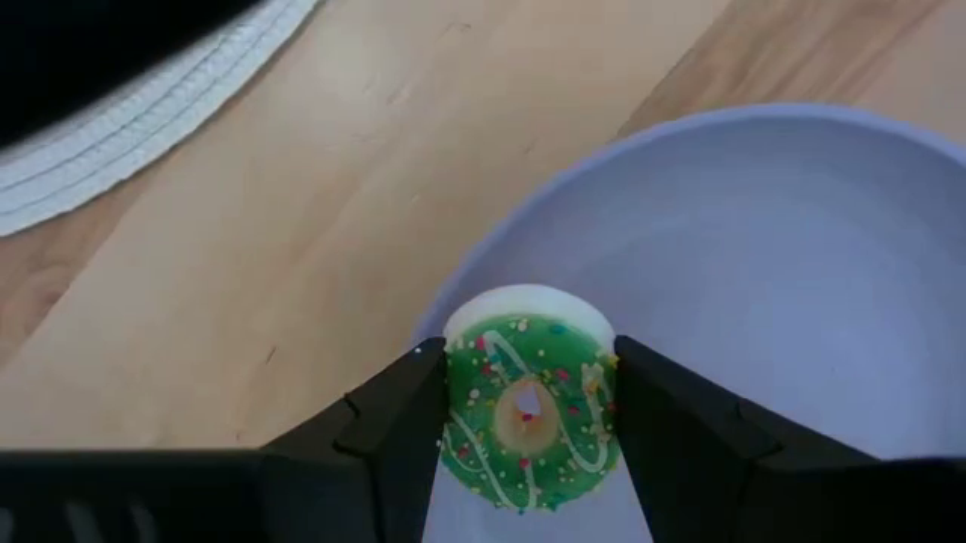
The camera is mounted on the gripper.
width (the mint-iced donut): 3.1 centimeters
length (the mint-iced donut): 4.4 centimeters
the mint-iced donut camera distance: 9.5 centimeters
